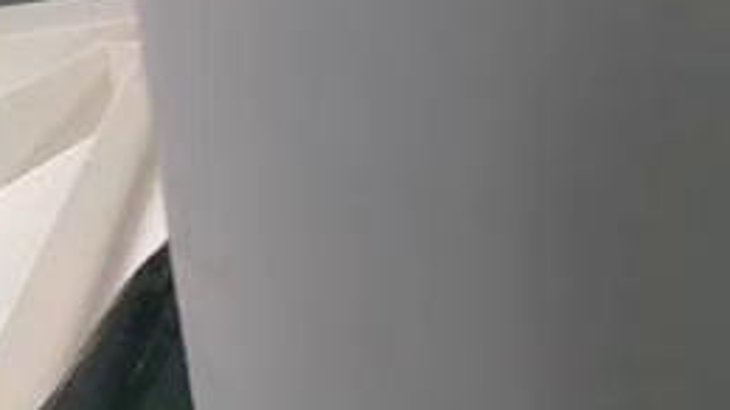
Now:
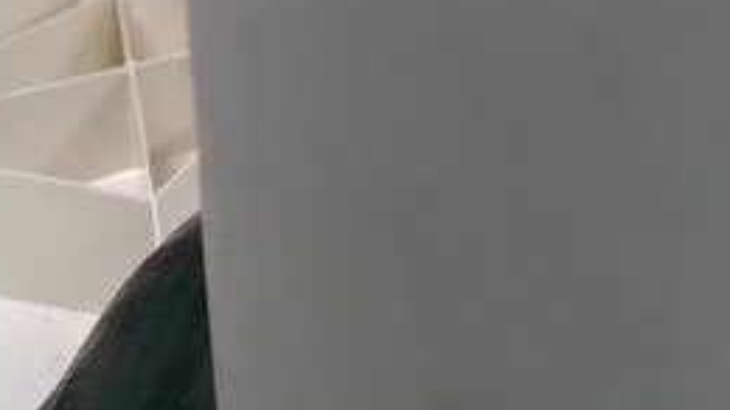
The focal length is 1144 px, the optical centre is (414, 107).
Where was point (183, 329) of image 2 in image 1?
on the gripper
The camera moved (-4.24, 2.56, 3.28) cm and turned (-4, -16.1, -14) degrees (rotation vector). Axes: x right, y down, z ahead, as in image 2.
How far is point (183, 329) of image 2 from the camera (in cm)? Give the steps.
Match in image 1: it moves with the camera, so can't triangulate
Estimated depth ≈ 6.5 cm
